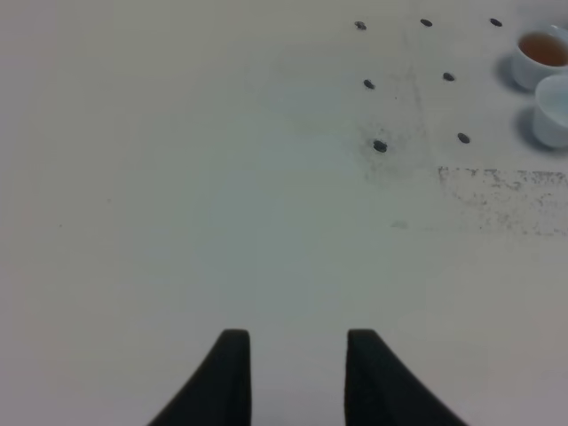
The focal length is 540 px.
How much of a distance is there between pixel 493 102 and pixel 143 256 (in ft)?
1.061

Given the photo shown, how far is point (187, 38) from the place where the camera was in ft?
1.606

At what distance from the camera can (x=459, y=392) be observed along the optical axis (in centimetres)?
33.8

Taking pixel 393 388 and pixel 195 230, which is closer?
pixel 393 388

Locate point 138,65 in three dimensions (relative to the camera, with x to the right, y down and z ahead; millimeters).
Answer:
(-130, -130, 467)

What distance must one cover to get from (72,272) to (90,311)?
0.032 meters

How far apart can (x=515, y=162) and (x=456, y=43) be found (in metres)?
0.142

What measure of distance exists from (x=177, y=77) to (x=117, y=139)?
0.081 metres

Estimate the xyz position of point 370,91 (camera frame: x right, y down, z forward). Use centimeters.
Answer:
(7.1, -10.9, 47.1)

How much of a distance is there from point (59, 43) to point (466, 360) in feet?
1.365

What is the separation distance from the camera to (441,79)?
1.593 feet

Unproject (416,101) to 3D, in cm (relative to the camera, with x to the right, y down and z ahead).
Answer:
(11.1, -10.0, 47.0)

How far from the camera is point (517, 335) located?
362 millimetres

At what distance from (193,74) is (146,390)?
0.876 ft

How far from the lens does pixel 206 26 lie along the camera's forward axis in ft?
1.640

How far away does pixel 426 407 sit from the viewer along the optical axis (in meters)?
0.087

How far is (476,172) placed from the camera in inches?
17.05

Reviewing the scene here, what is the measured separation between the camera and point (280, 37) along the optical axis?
1.638 ft

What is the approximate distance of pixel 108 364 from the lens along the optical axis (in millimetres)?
330

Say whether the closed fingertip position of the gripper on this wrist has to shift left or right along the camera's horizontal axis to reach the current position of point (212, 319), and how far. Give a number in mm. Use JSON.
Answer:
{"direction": "left", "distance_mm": 53}

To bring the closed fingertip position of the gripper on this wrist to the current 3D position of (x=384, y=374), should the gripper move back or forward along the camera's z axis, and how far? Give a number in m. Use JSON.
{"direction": "back", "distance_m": 0.026}

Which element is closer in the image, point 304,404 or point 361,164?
point 304,404

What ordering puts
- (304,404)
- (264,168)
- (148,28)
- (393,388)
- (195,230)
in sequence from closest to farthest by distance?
(393,388) → (304,404) → (195,230) → (264,168) → (148,28)

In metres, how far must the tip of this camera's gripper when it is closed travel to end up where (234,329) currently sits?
0.232

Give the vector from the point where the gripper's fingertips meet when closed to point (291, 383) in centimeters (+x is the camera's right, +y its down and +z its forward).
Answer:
(-0.2, 7.3, 20.8)

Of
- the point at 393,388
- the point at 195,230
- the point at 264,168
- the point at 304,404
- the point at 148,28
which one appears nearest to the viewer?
the point at 393,388

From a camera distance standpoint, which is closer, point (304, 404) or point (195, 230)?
point (304, 404)
